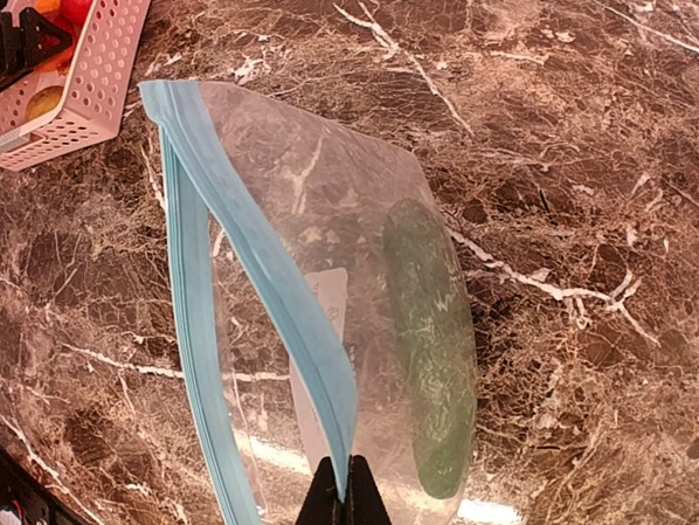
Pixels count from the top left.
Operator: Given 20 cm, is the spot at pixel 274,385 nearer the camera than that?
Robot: No
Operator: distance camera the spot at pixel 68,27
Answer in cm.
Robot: 31.9
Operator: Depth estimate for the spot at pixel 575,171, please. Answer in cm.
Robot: 24.2
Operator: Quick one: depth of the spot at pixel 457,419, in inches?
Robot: 8.9
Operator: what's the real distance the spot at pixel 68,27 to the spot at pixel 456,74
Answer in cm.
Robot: 41.7
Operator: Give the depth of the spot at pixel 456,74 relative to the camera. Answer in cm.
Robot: 26.8
